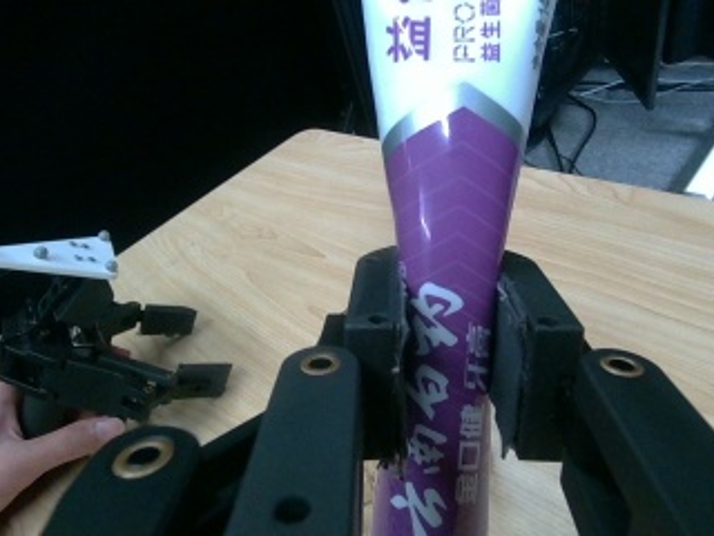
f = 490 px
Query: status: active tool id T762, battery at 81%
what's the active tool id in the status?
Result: it's T762.
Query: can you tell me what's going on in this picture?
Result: a black gripper is holding a purple and white tube over a wooden table, while a hand and another black gripper are off to the left.
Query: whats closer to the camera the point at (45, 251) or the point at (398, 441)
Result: Should be the point at (398, 441).
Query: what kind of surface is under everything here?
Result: it's a light wood-grain table top.
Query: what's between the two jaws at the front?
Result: a purple and white toothpaste tube is between the jaws.
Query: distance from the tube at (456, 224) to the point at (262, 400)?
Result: The distance is about 30.0 centimeters.
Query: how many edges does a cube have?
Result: a cube has 12 edges.
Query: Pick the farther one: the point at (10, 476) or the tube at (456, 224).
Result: The point at (10, 476) sits farther back.
